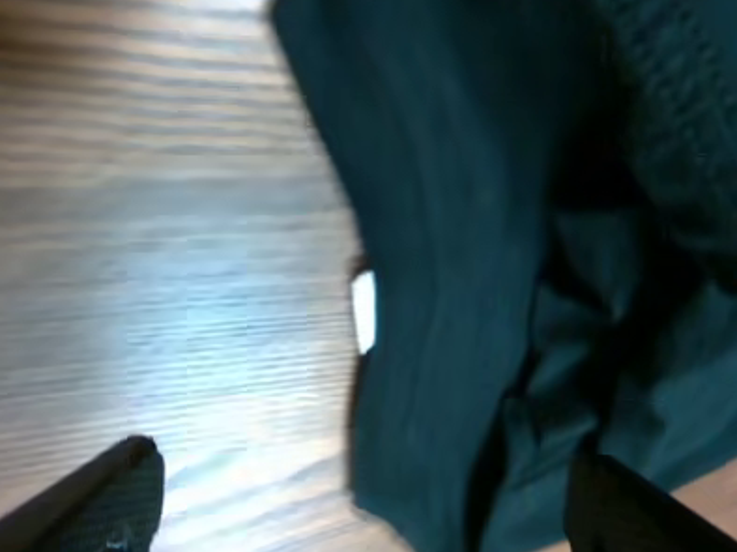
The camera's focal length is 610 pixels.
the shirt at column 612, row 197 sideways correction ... 7.6 centimetres right
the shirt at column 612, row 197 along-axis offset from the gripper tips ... 10.8 centimetres
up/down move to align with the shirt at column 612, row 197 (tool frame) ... 0.5 centimetres up
